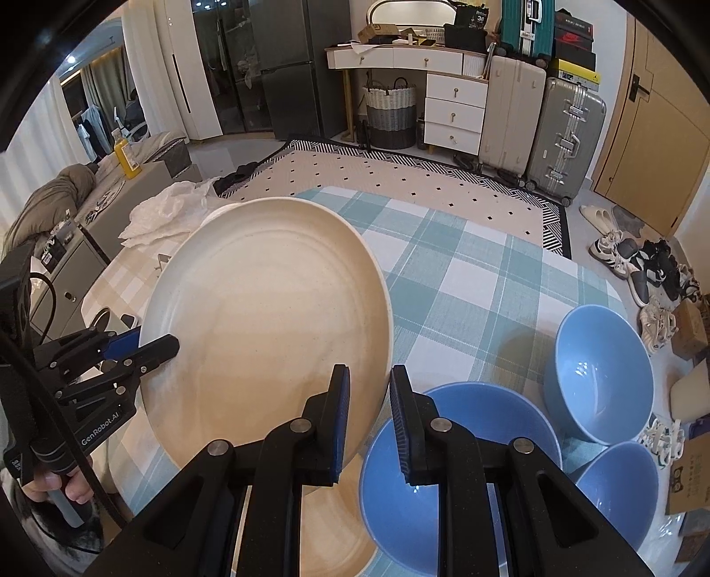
(1) Which is closer to where the photo was taken from, the large blue bowl @ (415, 516) or the spot at pixel (413, 475)?
Solution: spot at pixel (413, 475)
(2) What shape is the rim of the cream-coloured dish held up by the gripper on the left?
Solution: Round
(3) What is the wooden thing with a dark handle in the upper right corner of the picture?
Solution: A door
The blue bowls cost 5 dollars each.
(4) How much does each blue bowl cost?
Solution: 5 dollars
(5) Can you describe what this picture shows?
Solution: Black grippers work over a checked tablecloth with cream dishes and blue bowls, in a room with suitcases, a white desk, a patterned rug and shoes by a door.
(6) Depth of the spot at pixel (404, 112) from the viewer, in centimetres? Just the number.
Solution: 153.0
(7) Which of the spot at pixel (266, 153) and the spot at pixel (233, 479) is at the greater distance from the camera?
Solution: spot at pixel (266, 153)
(8) Using depth, how far is the large blue bowl @ (415, 516) from the spot at pixel (413, 475), in centimetres? Just the number.
Solution: 23.1
